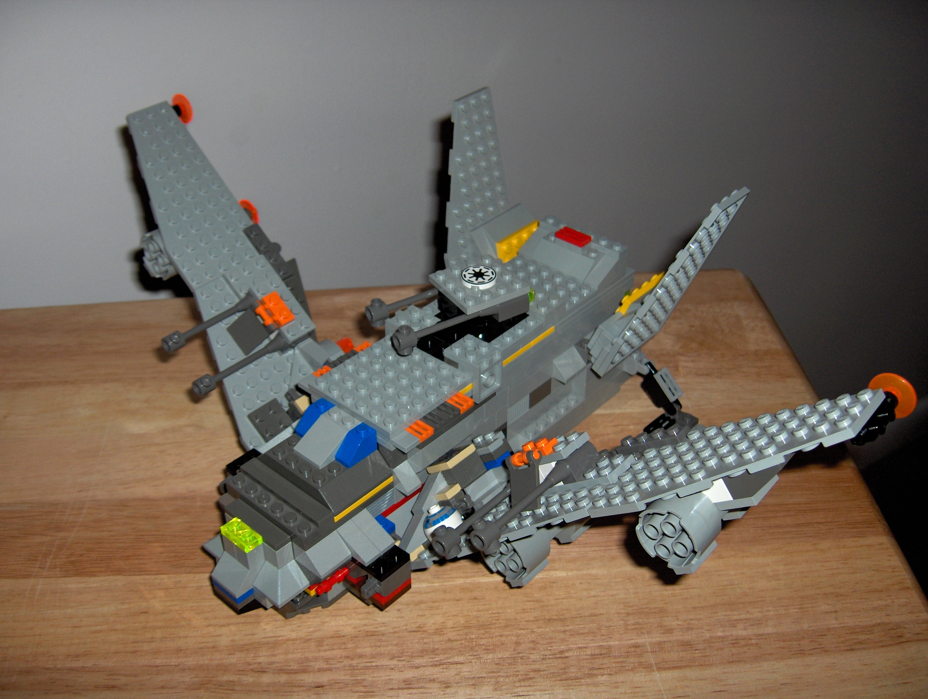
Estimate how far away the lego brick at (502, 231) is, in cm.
53.1
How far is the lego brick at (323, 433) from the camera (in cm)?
42.1
